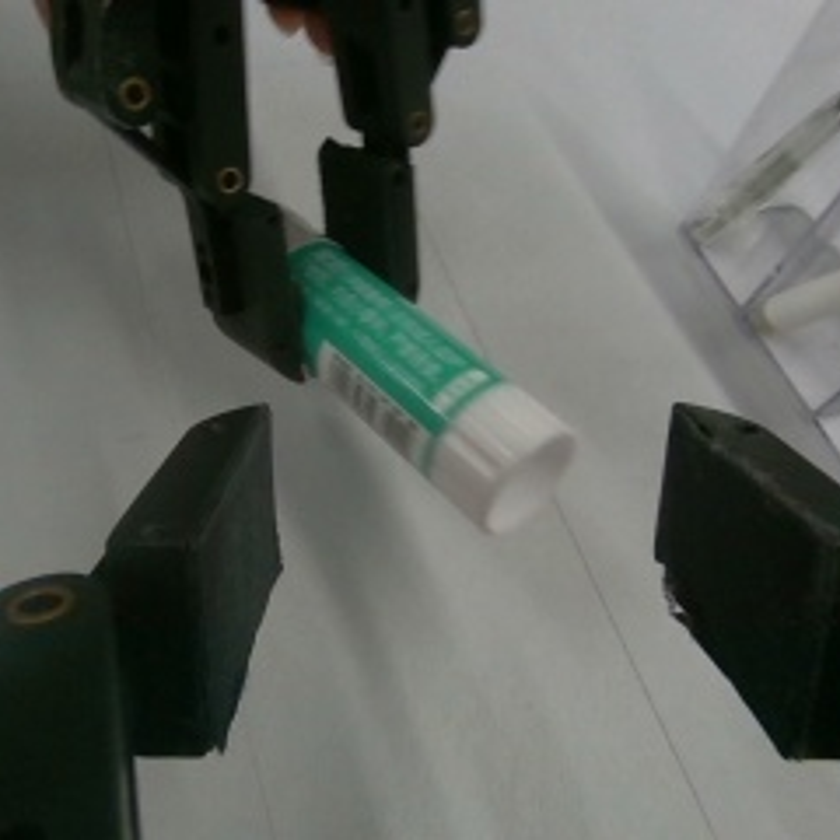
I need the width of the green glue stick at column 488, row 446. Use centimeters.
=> approx. 2.3 centimeters
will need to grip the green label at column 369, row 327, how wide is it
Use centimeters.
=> approx. 2.2 centimeters
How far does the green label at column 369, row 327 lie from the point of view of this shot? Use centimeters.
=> approx. 14.8 centimeters
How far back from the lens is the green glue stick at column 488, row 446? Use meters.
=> approx. 0.135 meters
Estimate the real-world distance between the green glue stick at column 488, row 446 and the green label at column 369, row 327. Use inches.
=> approx. 1.3 inches
